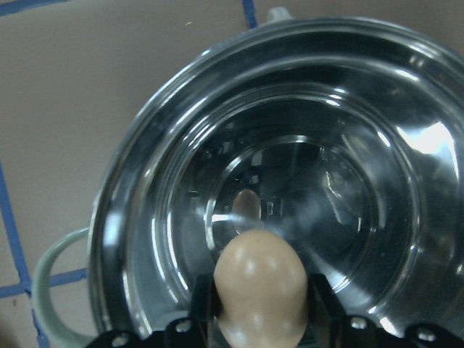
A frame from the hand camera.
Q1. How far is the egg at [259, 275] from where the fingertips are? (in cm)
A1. 2.3 cm

